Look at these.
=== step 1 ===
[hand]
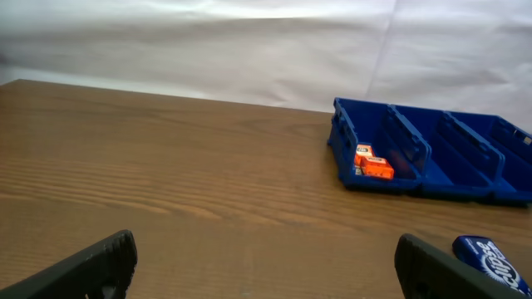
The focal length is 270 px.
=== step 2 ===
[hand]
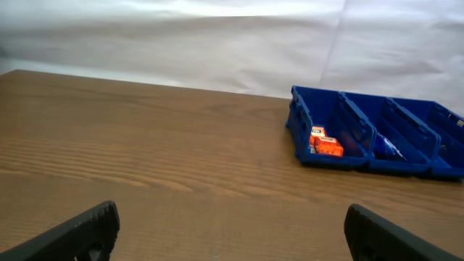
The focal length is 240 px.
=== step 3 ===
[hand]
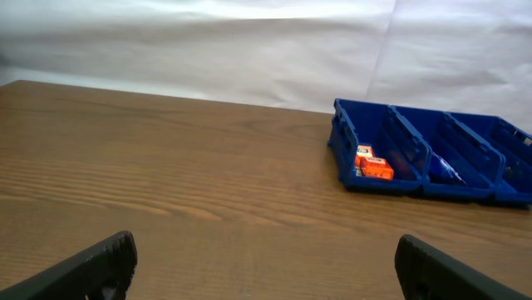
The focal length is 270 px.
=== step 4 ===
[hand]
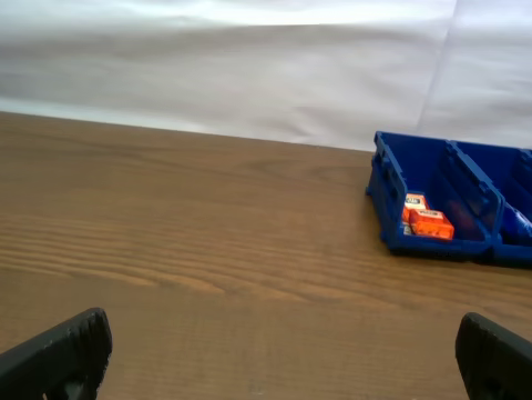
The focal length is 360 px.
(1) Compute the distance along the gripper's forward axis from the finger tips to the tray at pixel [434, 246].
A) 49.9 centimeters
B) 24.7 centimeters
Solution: B) 24.7 centimeters
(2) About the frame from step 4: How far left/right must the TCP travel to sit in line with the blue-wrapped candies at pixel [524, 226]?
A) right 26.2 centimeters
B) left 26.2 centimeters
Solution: A) right 26.2 centimeters
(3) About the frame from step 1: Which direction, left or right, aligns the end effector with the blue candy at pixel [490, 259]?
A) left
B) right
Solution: B) right
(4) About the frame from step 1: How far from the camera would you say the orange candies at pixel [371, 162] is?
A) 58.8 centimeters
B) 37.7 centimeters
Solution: B) 37.7 centimeters
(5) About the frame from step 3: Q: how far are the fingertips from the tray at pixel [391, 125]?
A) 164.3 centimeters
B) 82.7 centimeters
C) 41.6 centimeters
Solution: C) 41.6 centimeters
